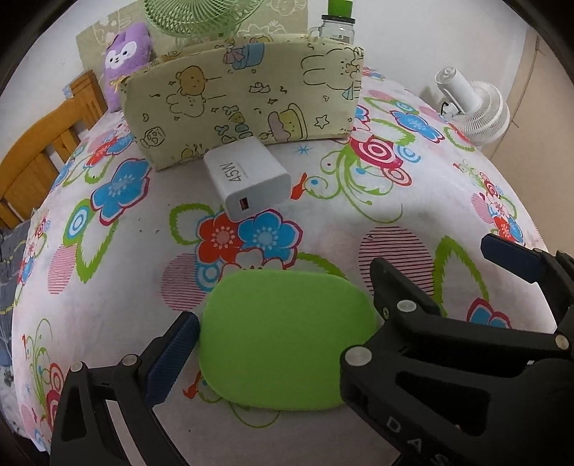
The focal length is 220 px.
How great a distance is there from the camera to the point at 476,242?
0.14 m

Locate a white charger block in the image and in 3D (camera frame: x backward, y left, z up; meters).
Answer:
[246,179], at (-0.129, 0.026, 0.044)

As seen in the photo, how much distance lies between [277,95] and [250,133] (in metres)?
0.04

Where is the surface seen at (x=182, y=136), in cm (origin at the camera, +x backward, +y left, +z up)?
(-15.0, 9.0, 9.5)

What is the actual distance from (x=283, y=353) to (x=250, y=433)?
1.94 inches

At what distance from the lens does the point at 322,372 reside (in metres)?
0.09

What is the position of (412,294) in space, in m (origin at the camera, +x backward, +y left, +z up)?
(-0.074, -0.047, -0.017)

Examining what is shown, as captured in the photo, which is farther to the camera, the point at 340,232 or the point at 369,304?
the point at 340,232

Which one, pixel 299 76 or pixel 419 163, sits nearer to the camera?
pixel 299 76

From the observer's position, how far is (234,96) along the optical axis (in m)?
0.13

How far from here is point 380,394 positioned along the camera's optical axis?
1.62 inches

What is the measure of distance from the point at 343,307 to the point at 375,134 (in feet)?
0.65

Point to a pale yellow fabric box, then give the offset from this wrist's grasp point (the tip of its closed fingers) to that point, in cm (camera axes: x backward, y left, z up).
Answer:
[244,108], offset (-1.3, 3.5, 14.6)

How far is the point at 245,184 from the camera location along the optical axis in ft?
0.42

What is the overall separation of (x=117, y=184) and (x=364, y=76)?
0.49 m

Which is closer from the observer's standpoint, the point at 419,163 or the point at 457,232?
the point at 457,232

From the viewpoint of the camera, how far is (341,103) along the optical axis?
6.11 inches

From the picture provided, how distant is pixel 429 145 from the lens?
8.17 inches

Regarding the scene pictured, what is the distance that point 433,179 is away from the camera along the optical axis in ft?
0.57
